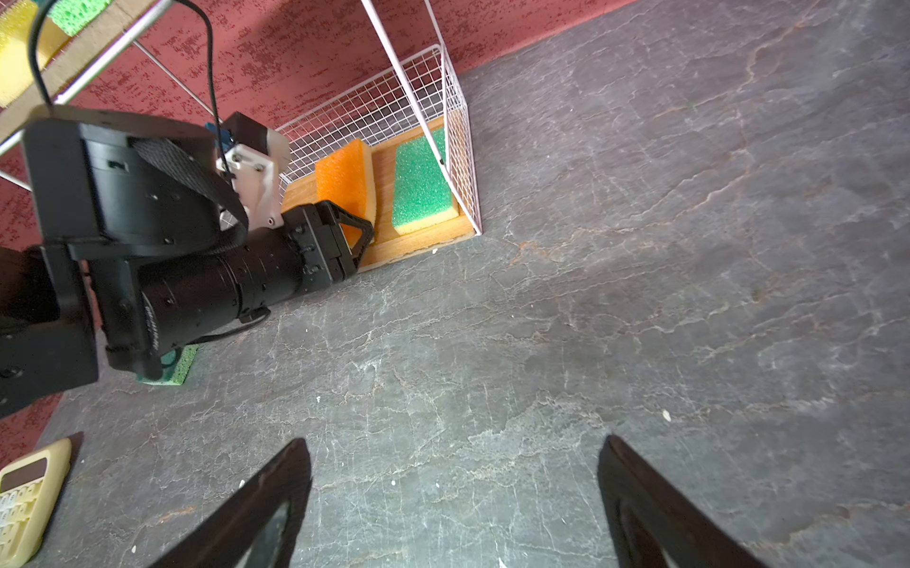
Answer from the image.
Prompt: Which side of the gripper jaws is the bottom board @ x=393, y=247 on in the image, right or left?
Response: Left

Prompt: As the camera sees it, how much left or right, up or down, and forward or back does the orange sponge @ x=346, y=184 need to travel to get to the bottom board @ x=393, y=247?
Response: 5.6 centimetres to the right, 6.8 centimetres down and 1.7 centimetres back

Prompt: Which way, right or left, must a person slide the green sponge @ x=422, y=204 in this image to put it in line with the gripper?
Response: Right

